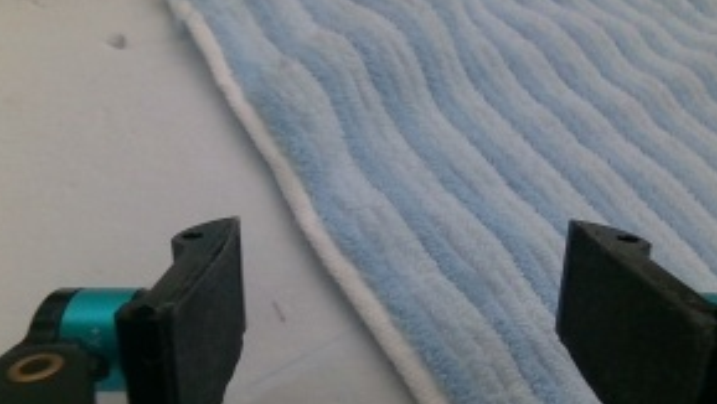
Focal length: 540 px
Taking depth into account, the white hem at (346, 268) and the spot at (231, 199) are 3.5 cm apart.
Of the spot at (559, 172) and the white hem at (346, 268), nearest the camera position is the white hem at (346, 268).
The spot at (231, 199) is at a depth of 14.0 cm.
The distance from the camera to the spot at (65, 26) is 16.7 cm.
